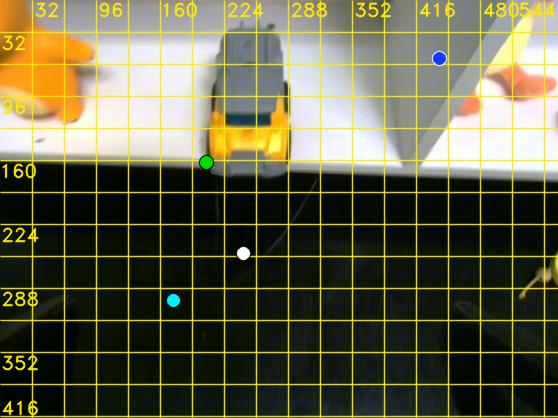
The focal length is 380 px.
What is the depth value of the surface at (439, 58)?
10 inches

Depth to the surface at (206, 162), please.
12 inches

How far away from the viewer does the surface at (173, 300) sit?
13 inches

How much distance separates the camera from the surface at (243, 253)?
14 inches

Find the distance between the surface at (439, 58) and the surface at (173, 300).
11 inches

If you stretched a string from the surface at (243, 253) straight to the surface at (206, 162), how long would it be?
4 inches

